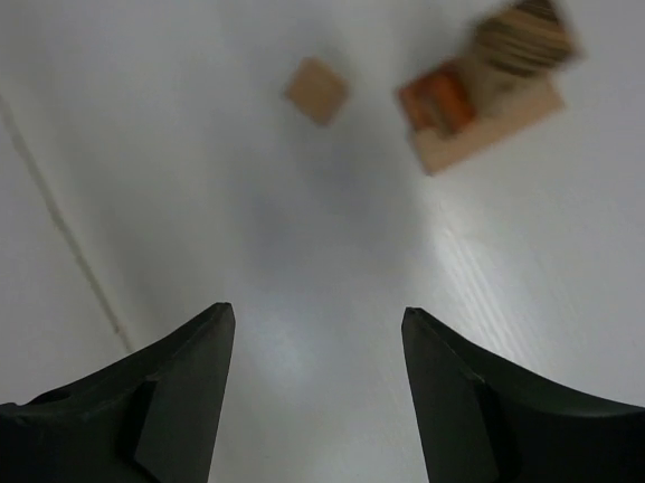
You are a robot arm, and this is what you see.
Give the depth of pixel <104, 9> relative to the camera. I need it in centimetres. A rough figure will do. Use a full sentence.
The distance from the camera to pixel <104, 9> comes out to 32 cm.

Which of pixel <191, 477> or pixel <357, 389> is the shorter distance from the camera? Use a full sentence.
Pixel <191, 477> and pixel <357, 389> differ in depth, and the closer of them is pixel <191, 477>.

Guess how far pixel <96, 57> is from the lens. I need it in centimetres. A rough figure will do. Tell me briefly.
Pixel <96, 57> is at a depth of 33 cm.

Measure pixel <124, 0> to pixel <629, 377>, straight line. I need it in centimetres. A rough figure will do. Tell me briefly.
As the crow flies, pixel <124, 0> to pixel <629, 377> is 44 cm.

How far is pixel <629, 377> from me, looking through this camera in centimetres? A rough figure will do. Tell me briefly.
Pixel <629, 377> is at a depth of 29 cm.

